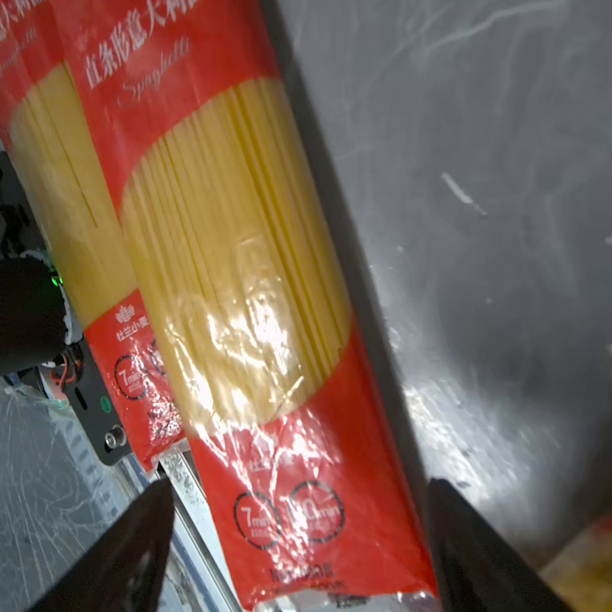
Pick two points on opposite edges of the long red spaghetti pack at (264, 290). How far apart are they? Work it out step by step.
Actual size ≈ 7.6 cm
Endpoints: (154, 325), (339, 267)
Size in pixels = sqrt((339 - 154)^2 + (325 - 267)^2) = 194 px
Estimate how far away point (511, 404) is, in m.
0.118
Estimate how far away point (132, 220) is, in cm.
13.7
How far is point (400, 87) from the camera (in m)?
0.120
